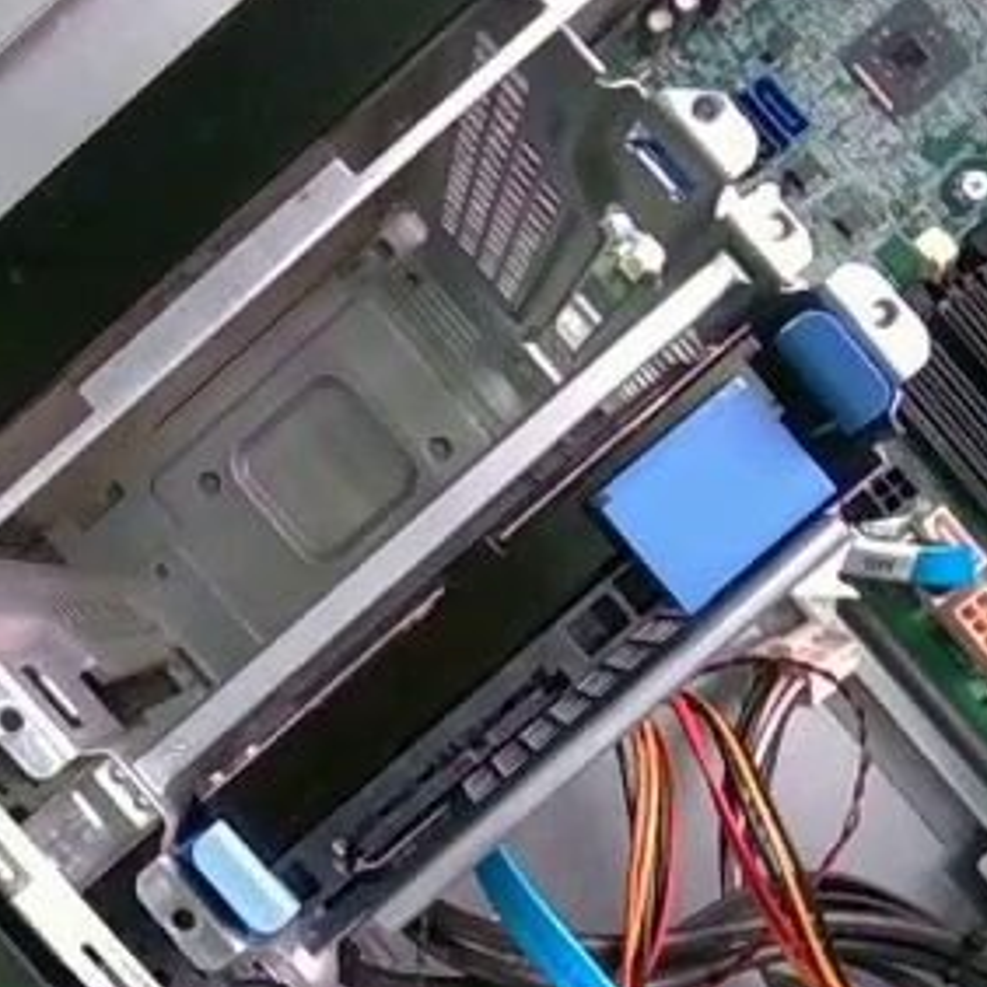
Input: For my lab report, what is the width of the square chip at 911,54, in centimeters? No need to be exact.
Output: About 2 cm
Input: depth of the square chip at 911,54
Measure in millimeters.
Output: About 315 mm
